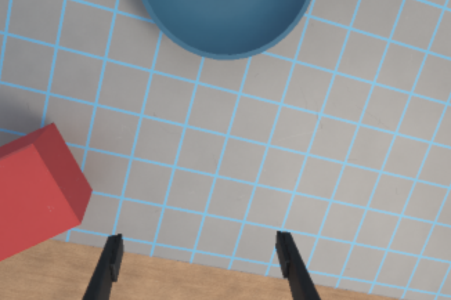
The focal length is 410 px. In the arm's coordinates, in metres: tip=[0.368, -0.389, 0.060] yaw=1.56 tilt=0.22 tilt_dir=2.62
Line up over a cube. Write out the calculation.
Cube: at (21, 192)
Going straight down, the gripper lands at: (177, 145)
Error right in the picture ≈ -0.085 m
Error up in the picture ≈ -0.008 m
Picture right, in the arm's axes = (cos(yaw), sin(yaw)) = (cos(1.56), sin(1.56)) = (0.011, 1.000)
Picture up, in the arm's axes = (-sin(yaw), cos(yaw)) = (-1.000, 0.011)
Move = error right * picture right + error up * picture up = -0.085 * (0.011, 1.000) + (-0.008) * (-1.000, 0.011) = (0.007, -0.085) m
New position = tip + move = (0.368, -0.389) + (0.007, -0.085) = (0.375, -0.474) m
Length of the move = sqrt(0.007^2 + (-0.085)^2) = 0.085 m
Already lined up (within 0.02 m)? 0.085 >= 0.02, so no
